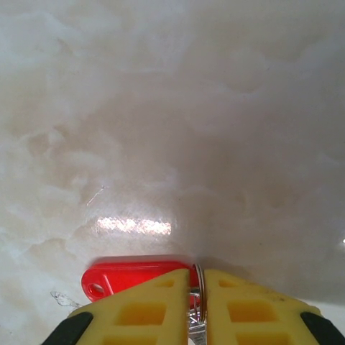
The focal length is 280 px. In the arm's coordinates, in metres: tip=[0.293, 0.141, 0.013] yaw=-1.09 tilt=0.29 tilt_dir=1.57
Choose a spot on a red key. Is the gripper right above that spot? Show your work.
Red key: at (133, 277)
Going straight down, the gripper lands at: (201, 272)
Error right in the picture ≈ -0.025 m
Error up in the picture ≈ -0.005 m
Picture right, in the arm's axes = (cos(yaw), sin(yaw)) = (cos(-1.09), sin(-1.09)) = (0.462, -0.887)
Picture up, in the arm's axes = (-sin(yaw), cos(yaw)) = (0.887, 0.462)
Move = error right × picture right + error up × picture up = -0.025 × (0.462, -0.887) + (-0.005) × (0.887, 0.462) = (-0.016, 0.020) m
New position = tip + move = (0.293, 0.141) + (-0.016, 0.020) = (0.277, 0.161) m
Length of the move = √((-0.016)² + 0.020²) = 0.026 m
Lined up (within 0.02 m)? 0.026 ≥ 0.02, so no
